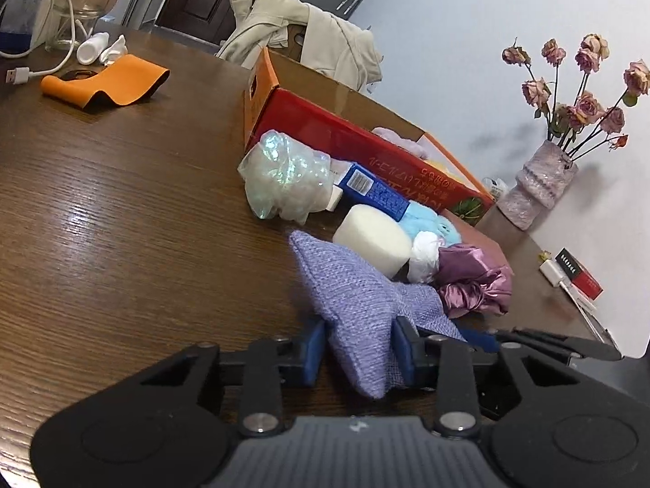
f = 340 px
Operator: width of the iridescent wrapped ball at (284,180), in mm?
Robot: 70 millimeters
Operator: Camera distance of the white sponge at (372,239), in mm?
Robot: 240 millimeters
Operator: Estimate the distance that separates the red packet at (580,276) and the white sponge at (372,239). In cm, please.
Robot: 60.6 centimeters
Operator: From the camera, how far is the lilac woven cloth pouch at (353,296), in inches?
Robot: 6.0 inches
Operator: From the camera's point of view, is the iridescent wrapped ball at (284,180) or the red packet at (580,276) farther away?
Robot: The red packet
